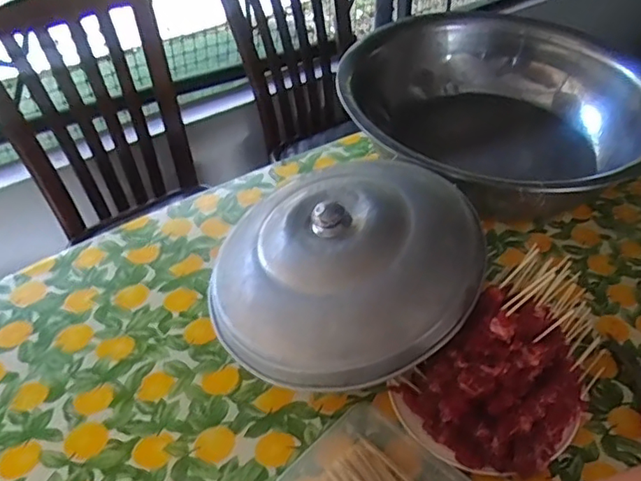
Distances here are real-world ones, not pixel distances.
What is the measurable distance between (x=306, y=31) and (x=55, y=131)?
0.731 metres

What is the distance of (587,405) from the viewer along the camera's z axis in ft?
2.341

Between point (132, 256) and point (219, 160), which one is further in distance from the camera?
point (219, 160)

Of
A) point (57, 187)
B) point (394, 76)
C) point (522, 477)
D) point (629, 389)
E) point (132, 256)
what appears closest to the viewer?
point (522, 477)

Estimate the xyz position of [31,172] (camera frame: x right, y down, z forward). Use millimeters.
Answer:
(-638, -151, 1332)

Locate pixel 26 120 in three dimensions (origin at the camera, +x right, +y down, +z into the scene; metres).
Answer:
(-0.629, -0.258, 1.297)

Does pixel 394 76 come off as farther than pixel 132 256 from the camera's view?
Yes

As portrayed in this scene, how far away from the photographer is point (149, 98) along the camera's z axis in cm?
143.1

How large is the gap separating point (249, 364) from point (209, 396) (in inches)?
4.38

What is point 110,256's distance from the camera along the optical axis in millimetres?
949

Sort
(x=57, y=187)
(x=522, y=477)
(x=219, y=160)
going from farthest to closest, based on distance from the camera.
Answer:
(x=219, y=160)
(x=57, y=187)
(x=522, y=477)

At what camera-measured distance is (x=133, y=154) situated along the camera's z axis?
147.6 centimetres

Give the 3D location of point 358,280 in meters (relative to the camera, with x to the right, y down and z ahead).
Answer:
(0.045, 0.046, 0.638)

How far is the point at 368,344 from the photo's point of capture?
0.632 metres

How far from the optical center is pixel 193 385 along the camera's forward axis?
76.5cm

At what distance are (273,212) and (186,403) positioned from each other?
27.2 cm

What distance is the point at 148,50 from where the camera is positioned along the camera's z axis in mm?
1379

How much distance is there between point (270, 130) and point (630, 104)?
100.6 centimetres

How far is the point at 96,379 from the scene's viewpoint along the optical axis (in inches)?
30.66

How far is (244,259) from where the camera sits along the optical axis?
73.8 centimetres

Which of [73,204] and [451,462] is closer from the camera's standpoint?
[451,462]

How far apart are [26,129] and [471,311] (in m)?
1.091

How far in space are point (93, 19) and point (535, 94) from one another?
99.0 cm
